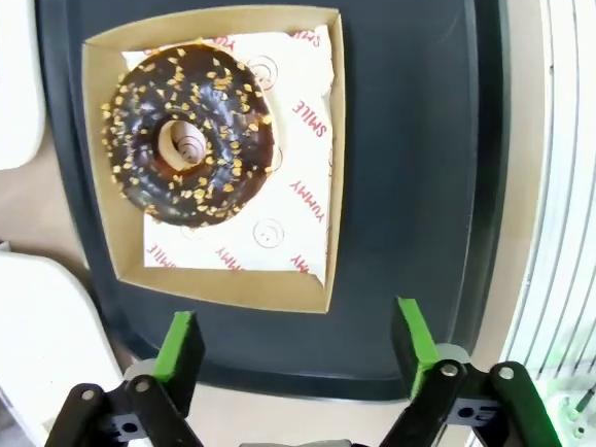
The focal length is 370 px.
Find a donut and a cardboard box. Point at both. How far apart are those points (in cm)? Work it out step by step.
Donut: pixel (187, 132), depth ~ 18.8 cm
Cardboard box: pixel (285, 291), depth ~ 20.9 cm
Difference across the image ~ 10.1 cm
Depth difference = 20.9 - 18.8 = 2.1 cm
Total distance = sqrt(difference across the image**2 + depth difference**2) = sqrt(10.1**2 + 2.1**2) = 10.3 cm
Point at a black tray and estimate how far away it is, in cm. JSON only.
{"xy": [425, 169], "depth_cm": 18.4}
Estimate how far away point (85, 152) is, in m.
0.232
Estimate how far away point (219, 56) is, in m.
0.165
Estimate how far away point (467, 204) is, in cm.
18.4
